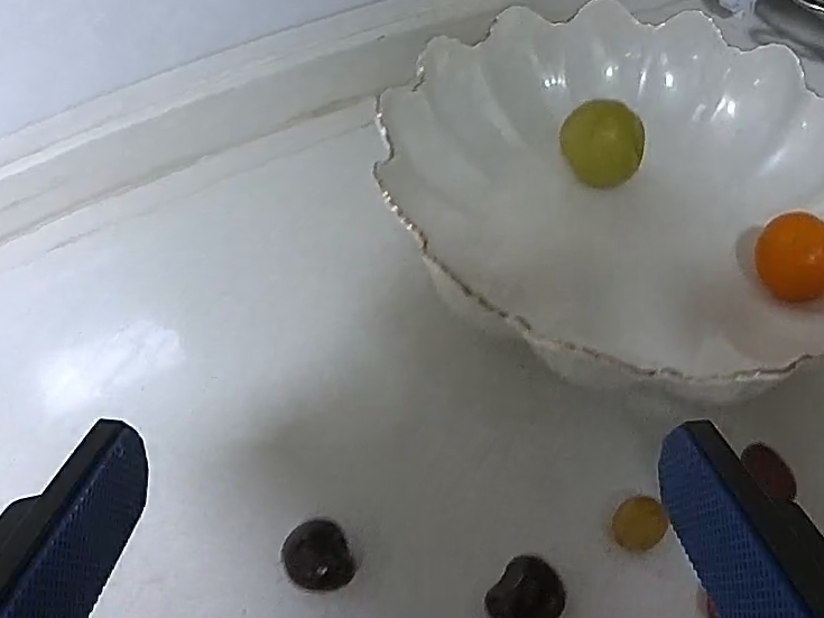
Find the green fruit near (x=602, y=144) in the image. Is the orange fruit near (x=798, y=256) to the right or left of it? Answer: right
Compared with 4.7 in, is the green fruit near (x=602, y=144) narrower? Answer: yes
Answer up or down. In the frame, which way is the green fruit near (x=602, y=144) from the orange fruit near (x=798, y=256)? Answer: up
